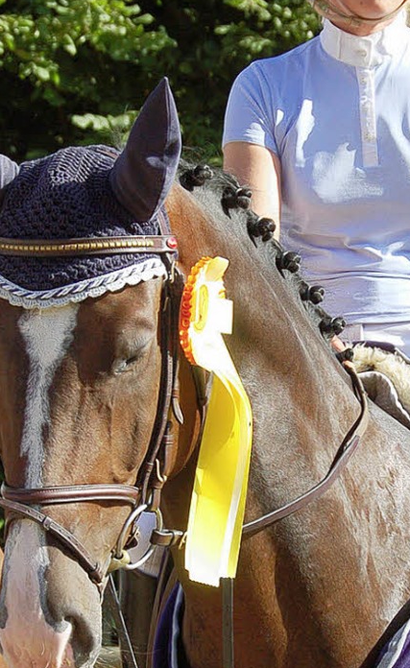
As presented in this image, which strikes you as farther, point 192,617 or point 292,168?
point 292,168

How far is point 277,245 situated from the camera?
459 centimetres

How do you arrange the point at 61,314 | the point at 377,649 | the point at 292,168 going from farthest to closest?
the point at 292,168, the point at 377,649, the point at 61,314

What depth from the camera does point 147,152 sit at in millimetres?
3732

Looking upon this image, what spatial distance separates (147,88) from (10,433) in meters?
10.2

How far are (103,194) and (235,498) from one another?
0.57 meters

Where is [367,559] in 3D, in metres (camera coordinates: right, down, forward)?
(0.30, 0.42, 4.40)

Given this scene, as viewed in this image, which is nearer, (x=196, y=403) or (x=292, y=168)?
(x=196, y=403)

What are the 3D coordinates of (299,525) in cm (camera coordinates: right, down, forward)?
(17, 35, 429)

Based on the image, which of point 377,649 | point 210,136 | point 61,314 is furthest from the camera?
point 210,136

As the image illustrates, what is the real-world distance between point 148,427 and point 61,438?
0.76ft

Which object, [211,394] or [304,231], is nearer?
[211,394]

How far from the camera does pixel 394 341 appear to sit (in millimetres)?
5457

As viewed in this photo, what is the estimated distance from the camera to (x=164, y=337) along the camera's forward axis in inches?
153

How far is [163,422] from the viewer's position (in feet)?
12.7

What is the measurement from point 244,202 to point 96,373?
0.90 m

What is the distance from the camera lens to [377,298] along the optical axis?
549 centimetres

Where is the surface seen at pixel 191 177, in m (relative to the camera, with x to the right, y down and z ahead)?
(-0.03, -0.29, 4.37)

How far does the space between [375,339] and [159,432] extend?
168 centimetres

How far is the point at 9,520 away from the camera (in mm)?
3658

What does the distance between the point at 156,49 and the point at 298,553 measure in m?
8.89

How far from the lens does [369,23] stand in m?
5.83

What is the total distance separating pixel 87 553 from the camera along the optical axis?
367 centimetres
